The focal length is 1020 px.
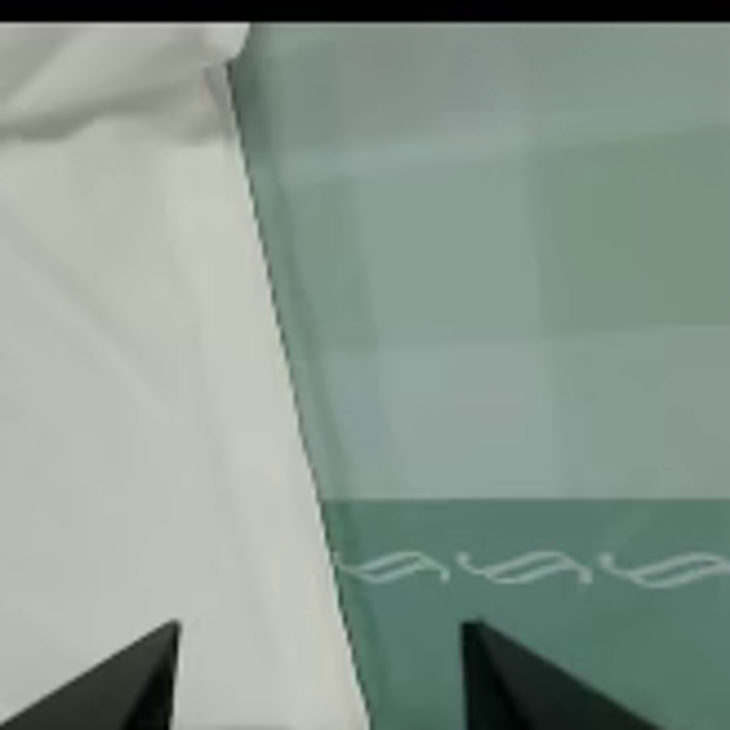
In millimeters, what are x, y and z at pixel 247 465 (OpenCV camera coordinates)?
(-32, 27, 275)

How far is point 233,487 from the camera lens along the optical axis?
280mm

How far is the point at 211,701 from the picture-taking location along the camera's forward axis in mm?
309

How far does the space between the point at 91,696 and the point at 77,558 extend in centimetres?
16.6

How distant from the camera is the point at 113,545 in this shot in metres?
0.298

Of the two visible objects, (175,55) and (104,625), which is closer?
(175,55)

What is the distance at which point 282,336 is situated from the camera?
258 mm

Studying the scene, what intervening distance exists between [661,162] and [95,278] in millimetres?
143

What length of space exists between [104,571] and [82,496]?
0.083 feet

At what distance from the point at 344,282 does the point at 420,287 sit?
0.062 feet

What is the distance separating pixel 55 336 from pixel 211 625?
0.096 m

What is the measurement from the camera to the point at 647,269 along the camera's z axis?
225 millimetres

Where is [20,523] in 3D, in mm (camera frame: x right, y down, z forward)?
(-107, 49, 310)

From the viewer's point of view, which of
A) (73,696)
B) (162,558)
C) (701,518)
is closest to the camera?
(73,696)

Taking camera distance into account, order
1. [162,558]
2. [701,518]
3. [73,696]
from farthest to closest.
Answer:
[162,558]
[701,518]
[73,696]

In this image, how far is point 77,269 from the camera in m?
0.271

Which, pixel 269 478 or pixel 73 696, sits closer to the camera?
pixel 73 696

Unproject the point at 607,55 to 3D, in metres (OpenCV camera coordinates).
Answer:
(0.048, -0.061, 0.213)

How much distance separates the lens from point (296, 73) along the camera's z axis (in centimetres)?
23.4

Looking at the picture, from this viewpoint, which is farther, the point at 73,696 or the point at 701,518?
the point at 701,518

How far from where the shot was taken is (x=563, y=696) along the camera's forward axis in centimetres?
15.5

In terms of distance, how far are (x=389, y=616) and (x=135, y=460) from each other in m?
0.084

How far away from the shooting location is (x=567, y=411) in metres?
0.240
